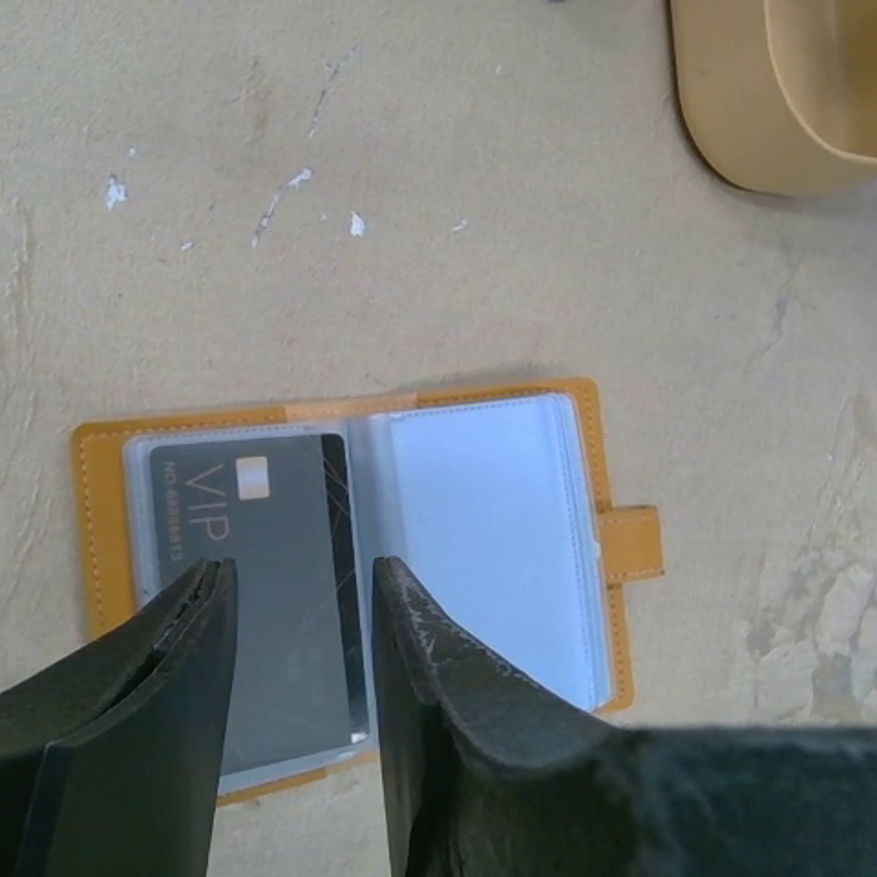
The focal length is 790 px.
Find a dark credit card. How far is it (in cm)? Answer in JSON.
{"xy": [253, 503], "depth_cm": 20.5}
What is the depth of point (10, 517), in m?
0.192
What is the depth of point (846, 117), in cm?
32.2
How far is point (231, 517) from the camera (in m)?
0.203
